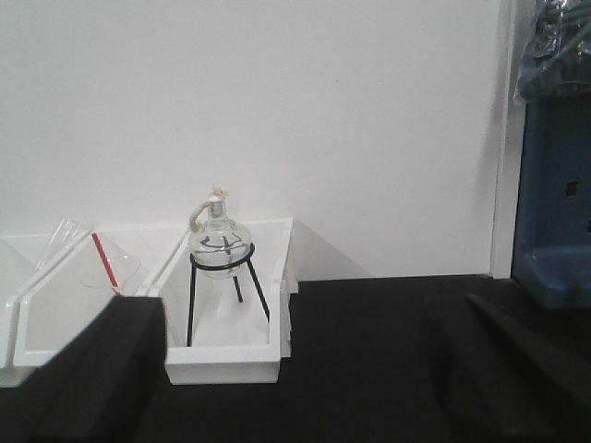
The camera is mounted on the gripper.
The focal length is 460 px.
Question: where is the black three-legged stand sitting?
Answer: in a white tray

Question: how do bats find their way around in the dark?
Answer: most bats use echolocation, making high-pitched sounds and listening for the echoes.

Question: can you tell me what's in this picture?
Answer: a black tabletop with white open trays on the left, one holding a clear rounded vessel on a black stand, and a dark blue object on the right in front of a plain pale wall.

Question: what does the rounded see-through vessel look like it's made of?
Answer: it looks like it's made of clear glass.

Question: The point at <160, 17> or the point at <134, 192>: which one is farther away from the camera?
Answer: That's the point at <134, 192>.

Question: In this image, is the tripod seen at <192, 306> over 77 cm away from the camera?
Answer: no

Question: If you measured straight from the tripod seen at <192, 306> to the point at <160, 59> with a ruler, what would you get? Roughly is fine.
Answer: 32 cm or so.

